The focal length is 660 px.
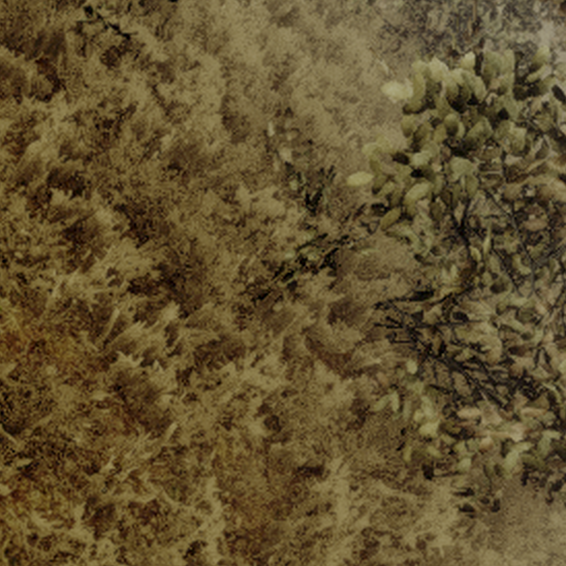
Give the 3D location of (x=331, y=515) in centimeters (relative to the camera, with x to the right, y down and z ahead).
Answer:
(30, 149, 411)

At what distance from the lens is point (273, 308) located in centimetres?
453

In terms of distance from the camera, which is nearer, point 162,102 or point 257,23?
point 162,102

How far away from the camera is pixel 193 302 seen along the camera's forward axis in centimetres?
452

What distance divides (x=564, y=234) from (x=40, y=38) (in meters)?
3.66

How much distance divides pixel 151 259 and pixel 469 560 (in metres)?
3.10

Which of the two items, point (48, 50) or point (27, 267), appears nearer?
point (27, 267)

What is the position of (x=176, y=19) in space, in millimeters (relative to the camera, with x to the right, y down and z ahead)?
(-908, -2160, 5733)

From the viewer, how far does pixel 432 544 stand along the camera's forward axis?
4.35 meters

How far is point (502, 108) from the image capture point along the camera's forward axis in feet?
12.0

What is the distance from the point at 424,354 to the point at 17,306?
2.41m

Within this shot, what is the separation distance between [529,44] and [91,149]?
5908 mm

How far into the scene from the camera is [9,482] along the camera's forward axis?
3254 mm

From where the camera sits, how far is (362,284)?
230 inches

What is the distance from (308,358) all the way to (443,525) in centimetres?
161

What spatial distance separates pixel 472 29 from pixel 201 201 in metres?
2.26

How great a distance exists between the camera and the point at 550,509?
6211 millimetres

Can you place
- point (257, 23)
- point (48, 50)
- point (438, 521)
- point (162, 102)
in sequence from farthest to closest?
1. point (257, 23)
2. point (162, 102)
3. point (48, 50)
4. point (438, 521)

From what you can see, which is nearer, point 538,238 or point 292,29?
point 538,238

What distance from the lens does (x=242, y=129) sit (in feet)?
18.9

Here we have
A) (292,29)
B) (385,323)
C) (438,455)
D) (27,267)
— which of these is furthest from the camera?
(292,29)

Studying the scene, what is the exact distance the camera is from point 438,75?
12.6 ft

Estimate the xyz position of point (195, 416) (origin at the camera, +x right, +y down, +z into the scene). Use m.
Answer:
(-0.53, 0.81, 3.86)
